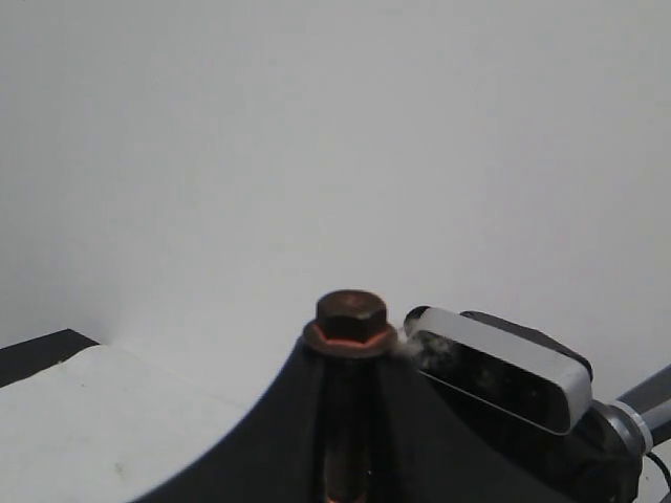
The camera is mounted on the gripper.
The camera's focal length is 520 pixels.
> Distance, the spot at pixel (252, 118) to the bolt near (352, 319)?
Approx. 0.636 m.
> Distance, the spot at pixel (60, 147) to the spot at pixel (451, 232)?
Approx. 0.599 m.
> Distance, the spot at pixel (350, 280) to the spot at pixel (359, 196)?
Approx. 0.115 m.
> Distance, the spot at pixel (124, 188) to the spot at pixel (607, 198)?
Approx. 0.654 m.
> Tell me the distance from the viewpoint to the bolt near (352, 319).
Approx. 0.105 m.
